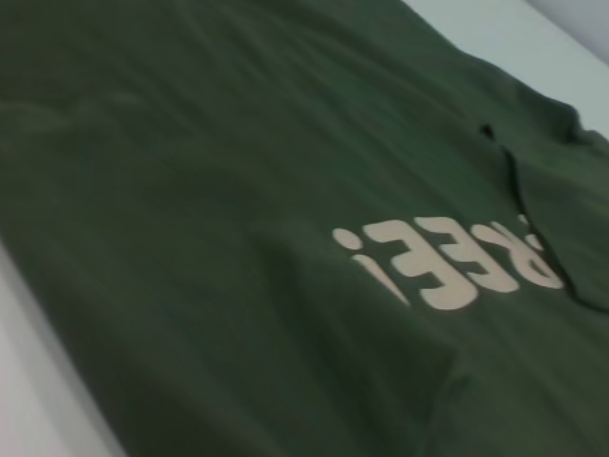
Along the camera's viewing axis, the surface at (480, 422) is 11.6 inches out.
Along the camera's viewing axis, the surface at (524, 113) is 23.8 inches out.
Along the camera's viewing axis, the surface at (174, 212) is 12.1 inches out.
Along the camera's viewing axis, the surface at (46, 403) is 8.7 inches out.
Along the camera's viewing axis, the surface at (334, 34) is 22.0 inches out.
